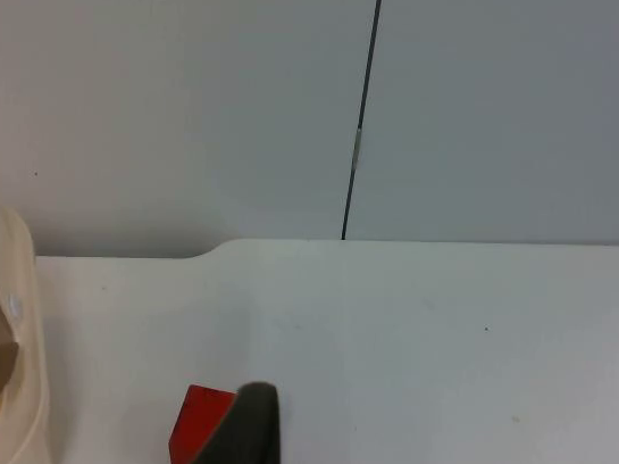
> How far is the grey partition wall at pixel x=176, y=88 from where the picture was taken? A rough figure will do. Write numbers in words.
fifty-eight centimetres
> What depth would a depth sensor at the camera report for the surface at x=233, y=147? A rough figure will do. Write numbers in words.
sixty-three centimetres
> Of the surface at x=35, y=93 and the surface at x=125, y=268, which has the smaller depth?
the surface at x=35, y=93
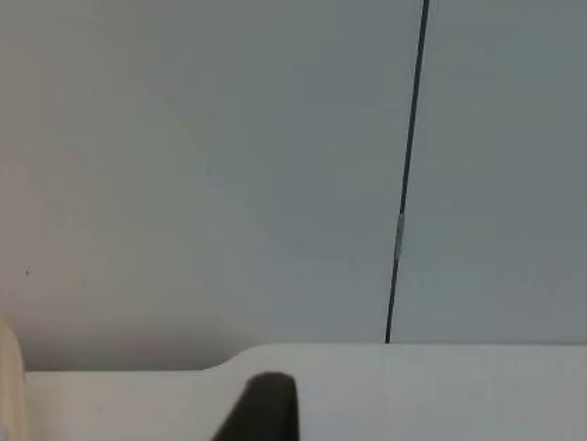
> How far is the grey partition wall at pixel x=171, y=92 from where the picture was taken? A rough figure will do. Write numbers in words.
fifty-nine centimetres
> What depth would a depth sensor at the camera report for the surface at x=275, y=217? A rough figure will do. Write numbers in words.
sixty-six centimetres
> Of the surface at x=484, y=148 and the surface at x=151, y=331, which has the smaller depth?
the surface at x=484, y=148
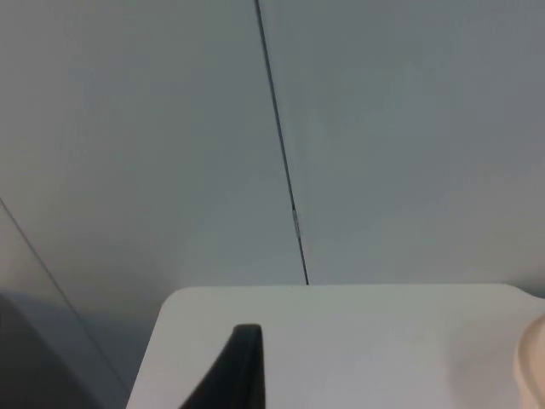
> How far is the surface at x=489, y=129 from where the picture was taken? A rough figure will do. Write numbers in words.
fifty-four centimetres
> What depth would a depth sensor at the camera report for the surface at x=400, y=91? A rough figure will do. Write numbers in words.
fifty-two centimetres
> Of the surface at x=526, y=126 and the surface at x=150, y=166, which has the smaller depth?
the surface at x=526, y=126
